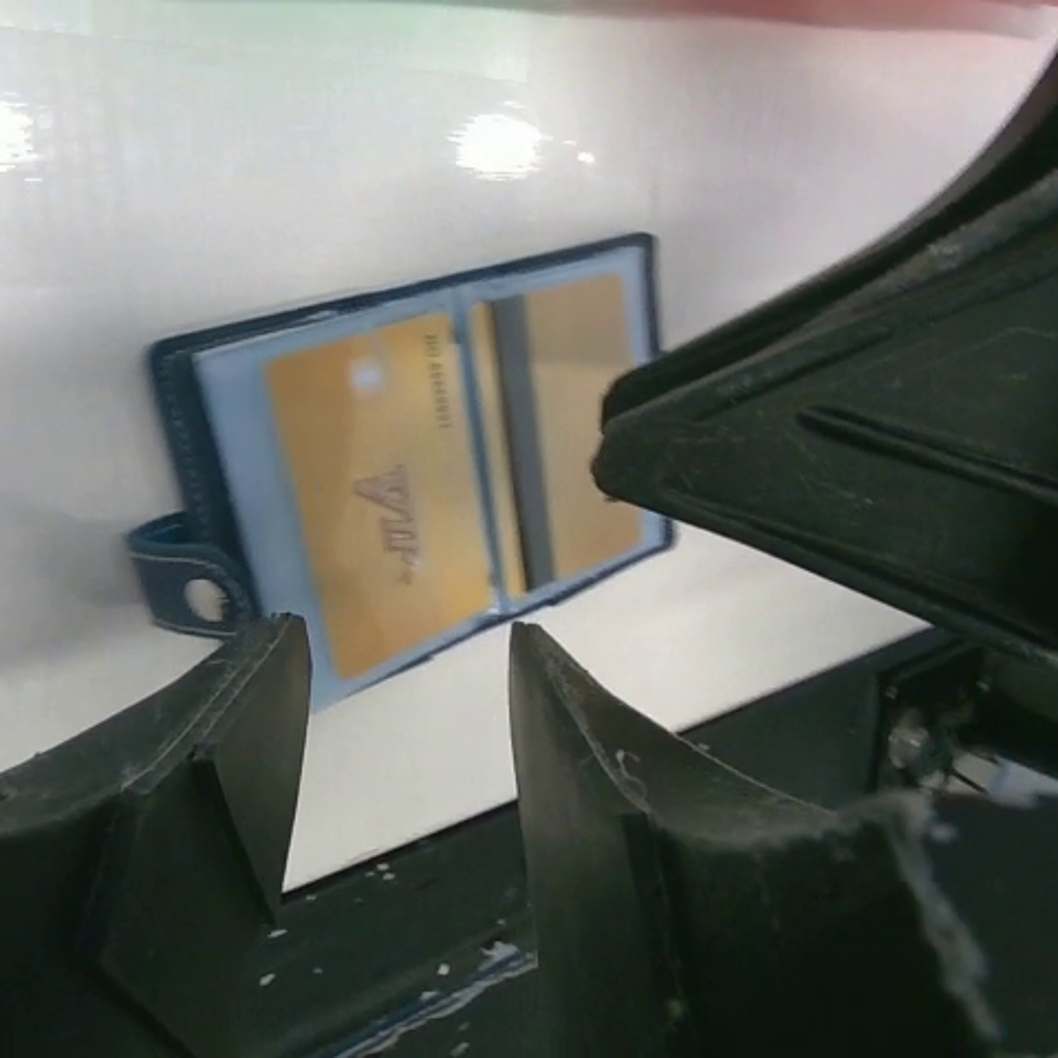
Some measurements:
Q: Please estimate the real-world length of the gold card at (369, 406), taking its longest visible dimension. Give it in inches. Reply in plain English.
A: I'd guess 3.3 in.
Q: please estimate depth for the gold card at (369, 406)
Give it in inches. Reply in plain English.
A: Approximately 8.5 in.
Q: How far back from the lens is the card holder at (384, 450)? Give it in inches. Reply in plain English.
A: 8.7 in or so.
